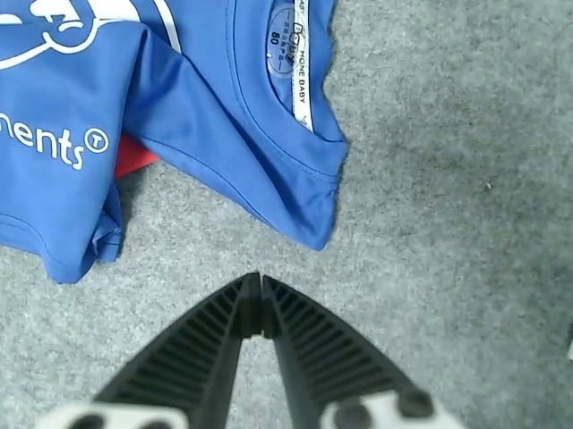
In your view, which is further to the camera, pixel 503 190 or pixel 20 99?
pixel 503 190

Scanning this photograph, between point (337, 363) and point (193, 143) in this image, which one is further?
point (193, 143)

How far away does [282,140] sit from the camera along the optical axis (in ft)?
0.759

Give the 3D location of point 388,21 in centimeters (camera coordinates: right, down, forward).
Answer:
(5.9, -11.2, 23.4)

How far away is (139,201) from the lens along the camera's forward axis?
0.255m

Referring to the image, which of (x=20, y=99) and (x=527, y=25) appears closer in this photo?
(x=20, y=99)

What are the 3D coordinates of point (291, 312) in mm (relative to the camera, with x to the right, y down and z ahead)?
(2, 27, 112)

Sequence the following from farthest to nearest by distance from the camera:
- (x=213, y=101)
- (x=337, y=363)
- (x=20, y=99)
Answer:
(x=213, y=101) > (x=20, y=99) > (x=337, y=363)

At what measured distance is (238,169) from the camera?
23.1 centimetres

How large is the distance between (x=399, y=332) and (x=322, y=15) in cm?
19.2

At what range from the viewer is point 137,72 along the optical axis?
0.657 feet

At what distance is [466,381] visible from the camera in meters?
0.247

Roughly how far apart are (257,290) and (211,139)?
0.429 feet

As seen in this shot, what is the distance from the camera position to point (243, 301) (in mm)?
117

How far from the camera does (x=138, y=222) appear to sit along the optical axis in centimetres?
25.6

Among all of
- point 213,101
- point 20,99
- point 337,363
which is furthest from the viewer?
point 213,101

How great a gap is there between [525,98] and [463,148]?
44mm

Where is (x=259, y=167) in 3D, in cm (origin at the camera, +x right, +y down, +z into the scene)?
(-1.5, -2.8, 23.1)

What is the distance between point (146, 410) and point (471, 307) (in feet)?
0.716

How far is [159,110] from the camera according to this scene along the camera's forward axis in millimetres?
226

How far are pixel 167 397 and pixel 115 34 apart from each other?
17.3 centimetres

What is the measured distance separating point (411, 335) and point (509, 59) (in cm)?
17.1

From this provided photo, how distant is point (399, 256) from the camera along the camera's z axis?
0.244 m
